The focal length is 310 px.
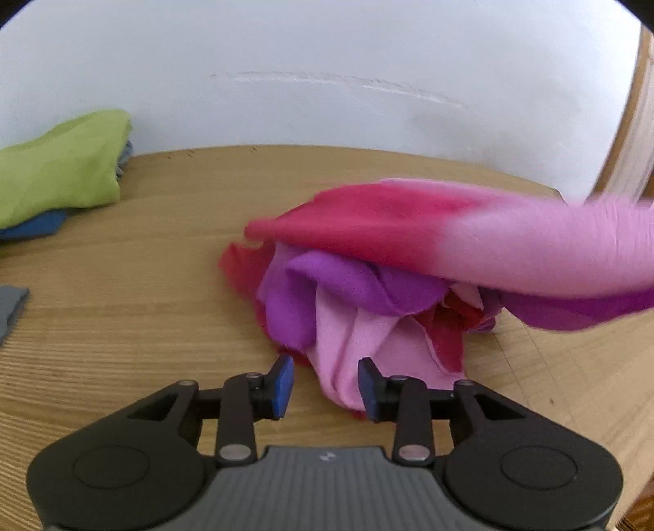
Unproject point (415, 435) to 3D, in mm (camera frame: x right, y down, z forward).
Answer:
(20, 38, 64)

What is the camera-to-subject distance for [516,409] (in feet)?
0.22

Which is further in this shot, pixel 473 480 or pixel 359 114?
pixel 359 114

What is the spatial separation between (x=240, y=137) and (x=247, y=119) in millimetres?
40

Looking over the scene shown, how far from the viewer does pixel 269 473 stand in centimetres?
4.9

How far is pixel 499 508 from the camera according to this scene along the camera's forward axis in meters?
0.04

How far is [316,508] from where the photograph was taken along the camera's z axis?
0.04 m

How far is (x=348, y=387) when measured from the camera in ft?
0.58

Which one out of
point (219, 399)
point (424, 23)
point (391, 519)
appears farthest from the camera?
point (424, 23)

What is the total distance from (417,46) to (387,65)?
7.1 cm

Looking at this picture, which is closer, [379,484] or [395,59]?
[379,484]

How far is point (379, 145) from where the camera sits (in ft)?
1.91

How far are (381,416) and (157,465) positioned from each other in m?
0.07

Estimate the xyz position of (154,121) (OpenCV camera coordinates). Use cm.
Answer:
(-33.8, -30.1, 46.1)

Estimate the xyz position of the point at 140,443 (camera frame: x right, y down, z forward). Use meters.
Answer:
(-0.043, 0.038, 0.051)

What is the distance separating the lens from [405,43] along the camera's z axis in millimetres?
422

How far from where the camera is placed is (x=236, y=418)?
0.07 m

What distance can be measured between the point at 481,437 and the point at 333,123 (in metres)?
0.59

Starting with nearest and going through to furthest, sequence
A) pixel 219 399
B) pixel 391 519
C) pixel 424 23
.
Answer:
pixel 391 519, pixel 219 399, pixel 424 23

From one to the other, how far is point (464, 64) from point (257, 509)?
66.4 centimetres

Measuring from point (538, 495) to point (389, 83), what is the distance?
60.9 centimetres

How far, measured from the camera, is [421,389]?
89 millimetres

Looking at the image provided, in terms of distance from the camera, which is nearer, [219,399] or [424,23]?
[219,399]
